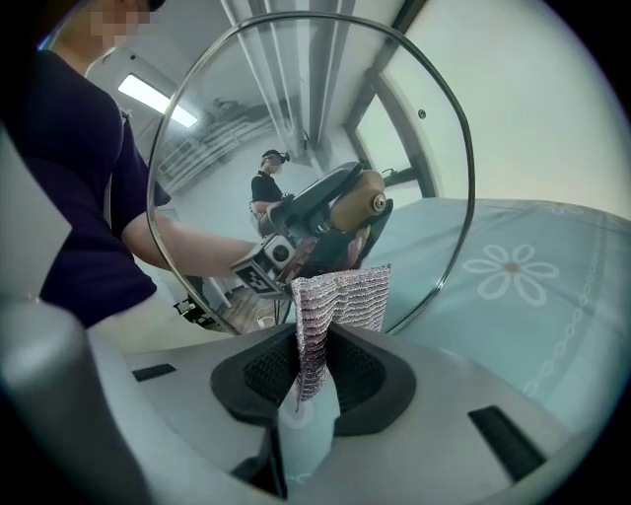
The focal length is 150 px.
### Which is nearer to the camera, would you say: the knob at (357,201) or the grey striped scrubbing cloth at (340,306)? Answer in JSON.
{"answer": "grey striped scrubbing cloth"}

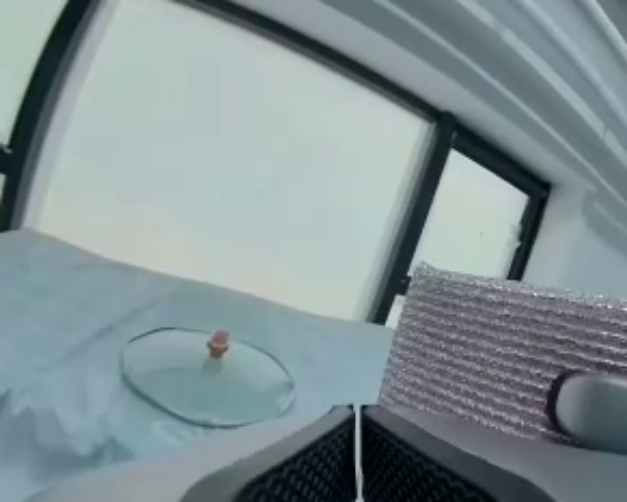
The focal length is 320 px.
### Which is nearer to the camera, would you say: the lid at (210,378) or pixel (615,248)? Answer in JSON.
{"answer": "lid at (210,378)"}

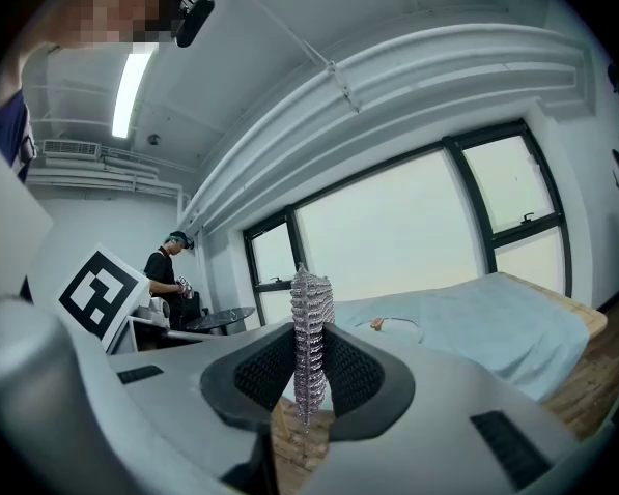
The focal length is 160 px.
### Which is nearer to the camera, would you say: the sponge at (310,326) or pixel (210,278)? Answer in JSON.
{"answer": "sponge at (310,326)"}

